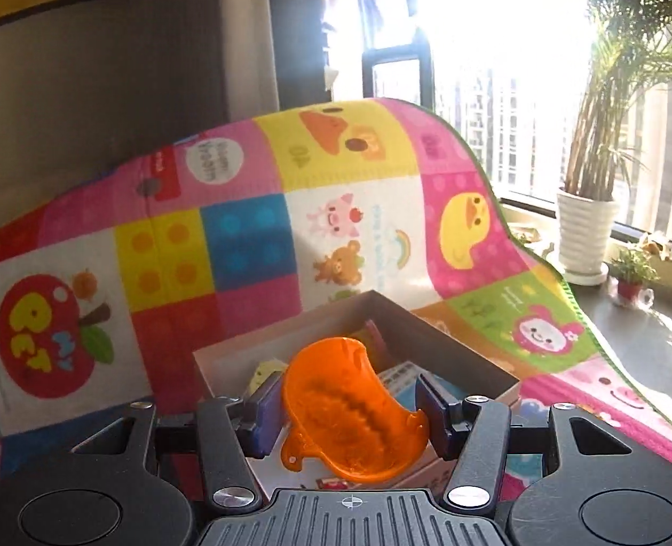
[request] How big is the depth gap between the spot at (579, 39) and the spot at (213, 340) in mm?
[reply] Depth difference is 1009 mm.
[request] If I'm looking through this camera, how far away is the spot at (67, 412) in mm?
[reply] The camera is 338 mm from the spot at (67, 412).
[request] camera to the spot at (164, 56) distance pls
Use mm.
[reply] The spot at (164, 56) sits about 1010 mm away.
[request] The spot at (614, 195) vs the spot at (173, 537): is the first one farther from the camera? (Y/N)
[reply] Y
